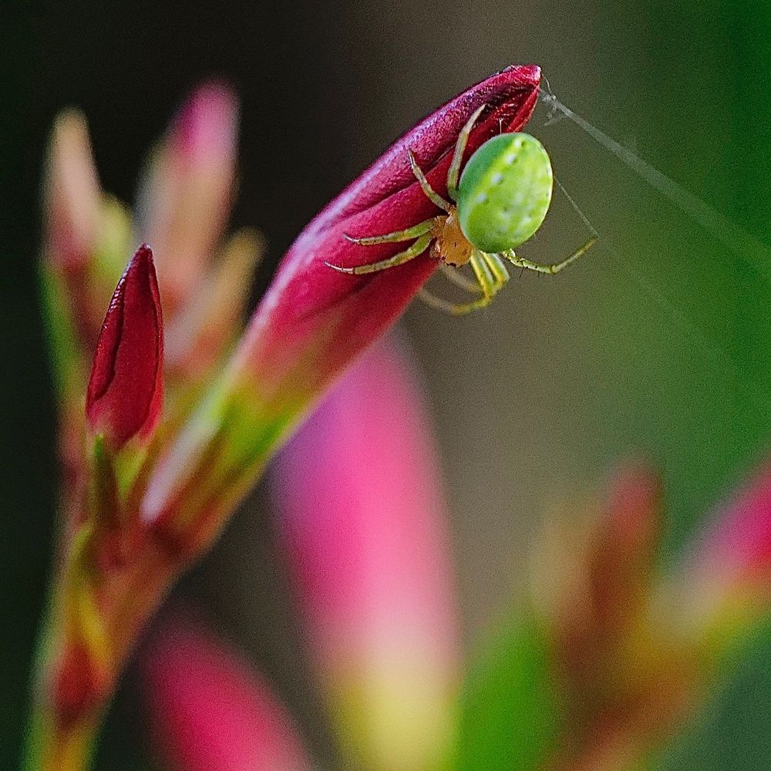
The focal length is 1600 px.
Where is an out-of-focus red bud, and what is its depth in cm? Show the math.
Pixel: (189, 191)
Edge pixels: (168, 316), (212, 82)
Span in pixels = √((212 - 168)² + (316 - 82)²) = 238 px
Actual span ≈ 1.2 cm
Depth = focal length · actual span / span in pixels = 1600 · 1.2 / 238 = 8.1 cm
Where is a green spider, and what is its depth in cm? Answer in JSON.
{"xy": [479, 218], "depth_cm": 6.5}
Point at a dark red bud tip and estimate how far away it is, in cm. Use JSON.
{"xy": [129, 358], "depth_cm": 6.5}
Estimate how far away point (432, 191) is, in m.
0.062
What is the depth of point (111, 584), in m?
0.071
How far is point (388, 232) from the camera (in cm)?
6.3
